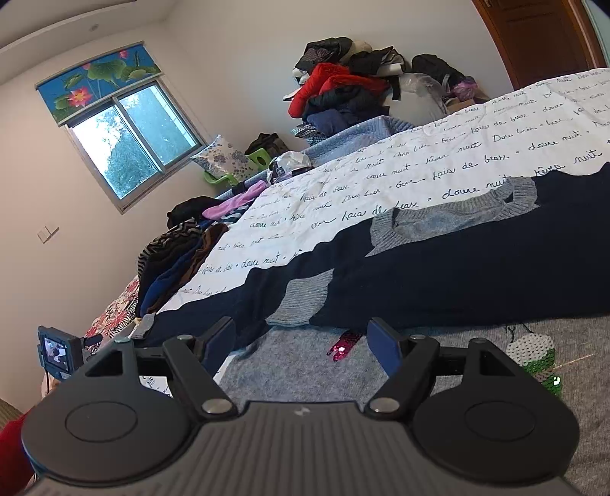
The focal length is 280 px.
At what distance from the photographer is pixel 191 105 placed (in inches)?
96.04

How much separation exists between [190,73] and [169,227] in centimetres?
224.7

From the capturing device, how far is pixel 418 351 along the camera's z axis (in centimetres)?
8.3

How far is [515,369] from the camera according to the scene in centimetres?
6.3

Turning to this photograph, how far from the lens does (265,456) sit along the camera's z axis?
0.136ft

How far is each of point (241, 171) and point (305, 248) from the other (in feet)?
6.87

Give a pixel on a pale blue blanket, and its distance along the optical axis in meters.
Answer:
(365, 129), 0.950 meters

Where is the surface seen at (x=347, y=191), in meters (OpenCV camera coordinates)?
(0.081, -0.115, 0.501)

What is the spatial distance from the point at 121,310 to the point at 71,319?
1.01m

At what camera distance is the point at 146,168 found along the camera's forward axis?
2129 mm

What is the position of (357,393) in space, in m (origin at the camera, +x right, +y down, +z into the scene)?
(0.039, 0.099, 0.186)

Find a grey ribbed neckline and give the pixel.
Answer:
(453, 217)

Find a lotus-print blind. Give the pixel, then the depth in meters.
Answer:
[99,84], 1.713 meters

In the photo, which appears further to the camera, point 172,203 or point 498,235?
point 172,203

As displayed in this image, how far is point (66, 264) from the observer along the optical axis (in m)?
1.53

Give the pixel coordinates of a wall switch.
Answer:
(47, 234)

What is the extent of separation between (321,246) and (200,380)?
0.33m

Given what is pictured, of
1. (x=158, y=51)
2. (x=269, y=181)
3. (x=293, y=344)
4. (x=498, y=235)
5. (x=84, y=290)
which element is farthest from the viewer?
(x=158, y=51)

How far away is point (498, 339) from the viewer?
0.15 meters

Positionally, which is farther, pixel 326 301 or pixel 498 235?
pixel 326 301

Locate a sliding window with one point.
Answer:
[133, 140]

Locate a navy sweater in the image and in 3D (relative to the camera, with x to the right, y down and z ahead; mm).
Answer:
(457, 282), at (124, 22, 204)

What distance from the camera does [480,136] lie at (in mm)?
374
